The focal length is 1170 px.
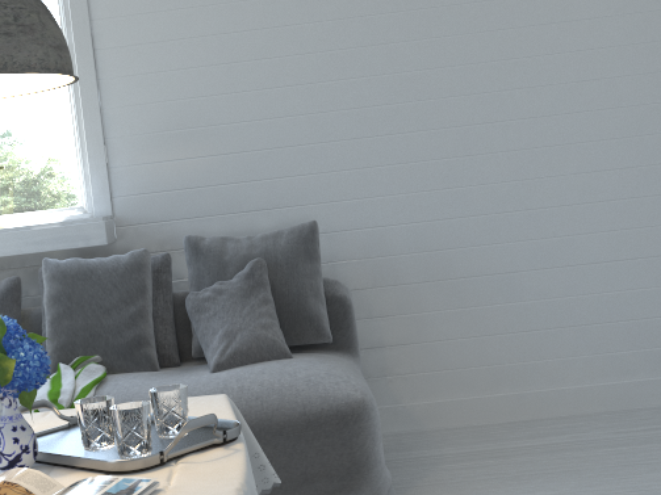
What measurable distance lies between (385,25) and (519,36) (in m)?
0.65

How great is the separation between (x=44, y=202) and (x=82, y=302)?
884 millimetres

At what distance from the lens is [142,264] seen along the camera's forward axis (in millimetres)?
5204

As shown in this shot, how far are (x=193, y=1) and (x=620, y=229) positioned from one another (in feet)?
7.76

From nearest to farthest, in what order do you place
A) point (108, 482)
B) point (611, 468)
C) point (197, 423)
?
point (108, 482) < point (197, 423) < point (611, 468)

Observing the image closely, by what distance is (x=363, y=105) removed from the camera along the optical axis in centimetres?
576

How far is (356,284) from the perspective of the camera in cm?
581

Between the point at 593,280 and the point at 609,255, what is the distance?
14 cm

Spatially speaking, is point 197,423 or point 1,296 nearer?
point 197,423

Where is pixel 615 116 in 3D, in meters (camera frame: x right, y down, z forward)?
(1.38, -0.64, 5.82)

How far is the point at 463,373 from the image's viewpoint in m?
5.86

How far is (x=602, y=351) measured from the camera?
5.88 metres

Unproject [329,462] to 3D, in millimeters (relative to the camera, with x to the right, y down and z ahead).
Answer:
(-9, 813, 4446)

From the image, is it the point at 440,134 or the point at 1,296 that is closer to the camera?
the point at 1,296

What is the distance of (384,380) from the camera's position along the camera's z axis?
19.2ft

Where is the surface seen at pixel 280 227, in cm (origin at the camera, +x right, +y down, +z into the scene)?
(-25, -10, 577)

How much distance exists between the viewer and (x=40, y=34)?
2.44m

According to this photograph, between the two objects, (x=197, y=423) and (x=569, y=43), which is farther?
(x=569, y=43)

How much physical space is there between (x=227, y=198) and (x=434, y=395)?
1409mm

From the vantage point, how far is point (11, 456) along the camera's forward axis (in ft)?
8.42

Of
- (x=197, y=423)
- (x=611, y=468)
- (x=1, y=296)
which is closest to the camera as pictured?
(x=197, y=423)

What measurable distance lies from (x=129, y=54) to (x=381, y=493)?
2.52 meters

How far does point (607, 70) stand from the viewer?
5806 millimetres
